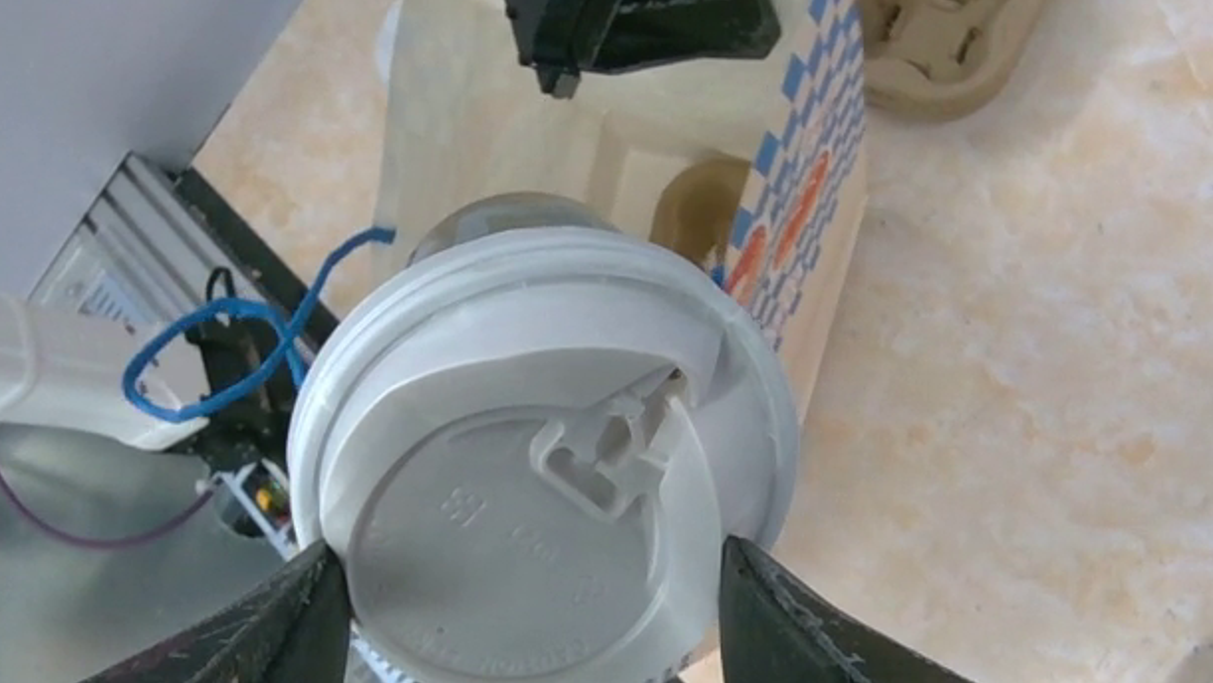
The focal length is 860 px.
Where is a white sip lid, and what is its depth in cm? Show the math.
Pixel: (546, 433)
Opposite edges: (367, 637), (715, 289)
Span in the image = sqrt((715 - 367)^2 + (637 - 289)^2) = 492 px
Actual span: about 8.1 cm
Distance = focal length * actual span / span in the image = 860 * 8.1 / 492 = 14.2 cm
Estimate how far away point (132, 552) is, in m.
0.714
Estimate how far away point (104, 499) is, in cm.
73.0
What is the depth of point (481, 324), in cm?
12.6
